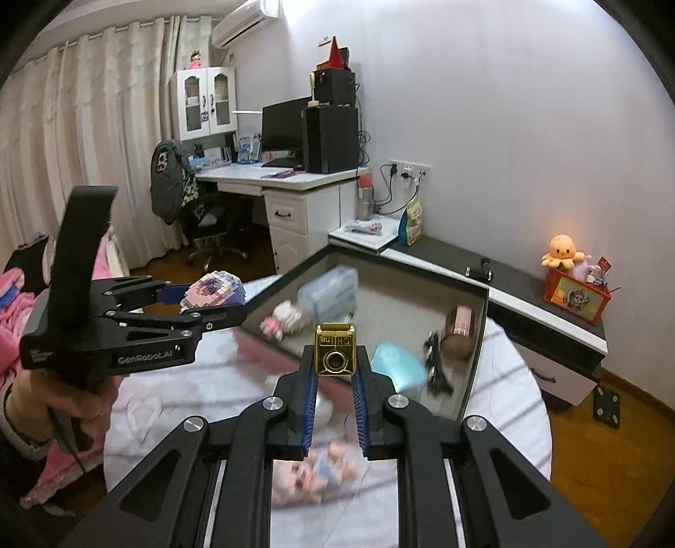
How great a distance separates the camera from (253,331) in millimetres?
283

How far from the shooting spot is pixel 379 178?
139.2cm

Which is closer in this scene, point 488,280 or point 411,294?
point 411,294

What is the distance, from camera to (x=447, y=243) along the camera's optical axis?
50.74 inches

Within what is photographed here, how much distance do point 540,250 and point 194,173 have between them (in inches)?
94.12

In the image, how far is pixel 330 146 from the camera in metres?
1.18

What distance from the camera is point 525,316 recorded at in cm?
81.1

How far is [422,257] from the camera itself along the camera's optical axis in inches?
45.62

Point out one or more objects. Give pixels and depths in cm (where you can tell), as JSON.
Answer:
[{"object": "teal case", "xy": [397, 363], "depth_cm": 25.9}, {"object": "clear pack", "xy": [333, 287]}, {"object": "doll", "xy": [317, 472], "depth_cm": 17.3}, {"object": "low black cabinet", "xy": [527, 278], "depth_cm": 99.7}, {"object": "rose-gold cylinder", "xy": [460, 333], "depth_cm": 27.9}, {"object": "small black tower", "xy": [435, 367], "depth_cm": 27.8}]

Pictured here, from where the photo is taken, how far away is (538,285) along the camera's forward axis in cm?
95.3

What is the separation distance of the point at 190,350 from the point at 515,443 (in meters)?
0.31

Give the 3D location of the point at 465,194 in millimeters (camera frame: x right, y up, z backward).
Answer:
(663, 471, -1115)

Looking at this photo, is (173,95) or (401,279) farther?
(173,95)

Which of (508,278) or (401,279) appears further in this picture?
(508,278)

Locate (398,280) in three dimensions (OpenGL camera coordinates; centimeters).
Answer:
(10.6, 1.4, -41.3)

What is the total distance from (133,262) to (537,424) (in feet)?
9.30

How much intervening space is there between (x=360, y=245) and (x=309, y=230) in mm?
251

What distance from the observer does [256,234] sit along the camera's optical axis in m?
2.40
